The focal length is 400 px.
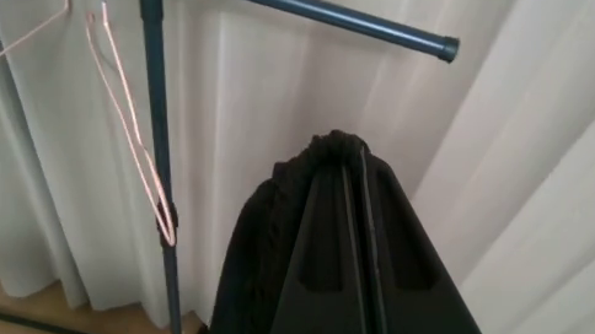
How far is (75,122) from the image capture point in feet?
2.770

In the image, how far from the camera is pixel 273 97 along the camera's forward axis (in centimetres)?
72.8

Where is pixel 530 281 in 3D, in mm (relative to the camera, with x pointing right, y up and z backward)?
(497, -245, -815)

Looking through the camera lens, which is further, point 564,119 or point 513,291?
point 513,291

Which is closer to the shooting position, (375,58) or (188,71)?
(375,58)

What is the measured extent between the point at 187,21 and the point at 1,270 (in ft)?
3.508

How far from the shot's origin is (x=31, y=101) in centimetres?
77.5

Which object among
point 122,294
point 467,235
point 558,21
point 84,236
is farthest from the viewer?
point 122,294

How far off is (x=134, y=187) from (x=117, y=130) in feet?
0.490

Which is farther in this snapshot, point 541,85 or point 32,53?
point 32,53

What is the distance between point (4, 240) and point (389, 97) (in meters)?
1.147

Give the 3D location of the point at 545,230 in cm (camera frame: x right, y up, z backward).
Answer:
(45.9, -11.7, -71.0)

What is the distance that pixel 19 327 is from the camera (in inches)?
49.47

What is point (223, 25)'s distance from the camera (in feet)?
1.961

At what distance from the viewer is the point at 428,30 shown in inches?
22.07

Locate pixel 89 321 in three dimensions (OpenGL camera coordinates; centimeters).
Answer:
(-67.0, -49.7, -130.4)

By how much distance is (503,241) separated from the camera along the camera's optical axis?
754 mm

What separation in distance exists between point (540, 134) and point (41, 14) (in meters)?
0.816

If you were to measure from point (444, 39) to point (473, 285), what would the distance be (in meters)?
0.688

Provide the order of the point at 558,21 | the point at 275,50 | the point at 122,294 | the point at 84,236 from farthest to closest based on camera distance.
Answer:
1. the point at 122,294
2. the point at 84,236
3. the point at 275,50
4. the point at 558,21

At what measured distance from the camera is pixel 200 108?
2.427 ft

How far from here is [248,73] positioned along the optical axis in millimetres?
667

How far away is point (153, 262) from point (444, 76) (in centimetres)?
86.5
